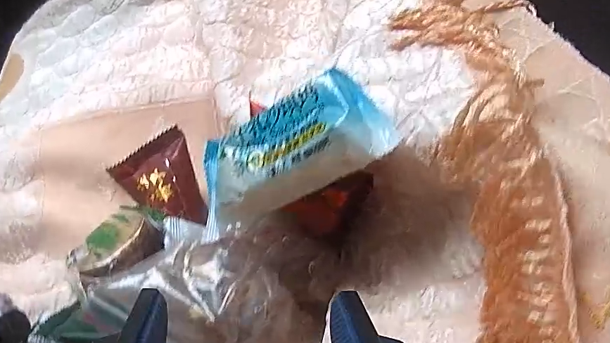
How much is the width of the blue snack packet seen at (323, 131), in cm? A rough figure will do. I'd say 4 centimetres.
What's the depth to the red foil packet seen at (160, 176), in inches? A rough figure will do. Maybe 10 inches.
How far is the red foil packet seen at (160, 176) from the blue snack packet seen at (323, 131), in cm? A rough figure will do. About 13 centimetres.
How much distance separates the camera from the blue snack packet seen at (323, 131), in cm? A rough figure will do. It's about 14 centimetres away.
